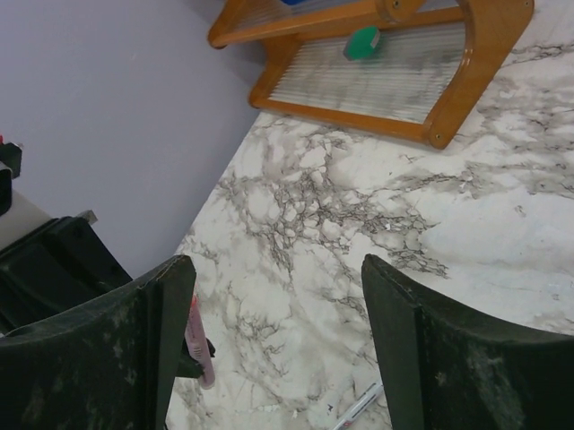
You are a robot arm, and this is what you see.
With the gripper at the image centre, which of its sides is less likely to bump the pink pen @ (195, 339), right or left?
right

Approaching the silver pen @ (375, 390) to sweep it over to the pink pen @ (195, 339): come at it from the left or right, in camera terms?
right

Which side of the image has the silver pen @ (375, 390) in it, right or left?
right

